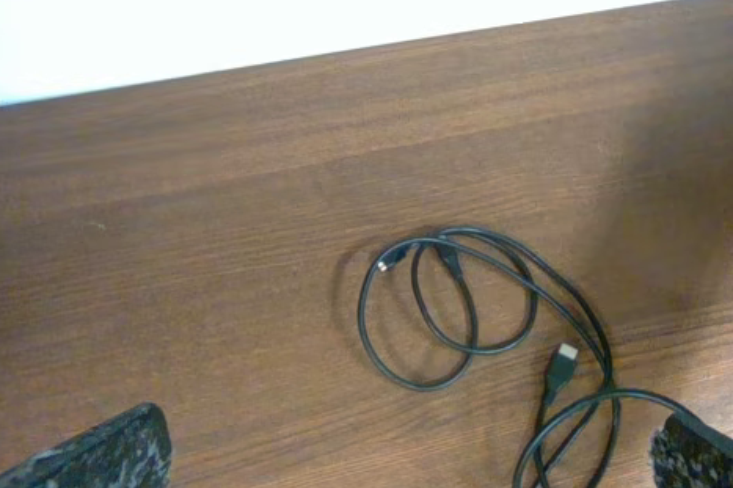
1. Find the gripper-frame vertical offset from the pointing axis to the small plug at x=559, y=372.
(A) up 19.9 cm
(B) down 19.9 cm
(B)
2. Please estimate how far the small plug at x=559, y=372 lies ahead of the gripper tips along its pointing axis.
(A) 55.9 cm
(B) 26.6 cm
(B)
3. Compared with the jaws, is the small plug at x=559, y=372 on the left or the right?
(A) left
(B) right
(B)
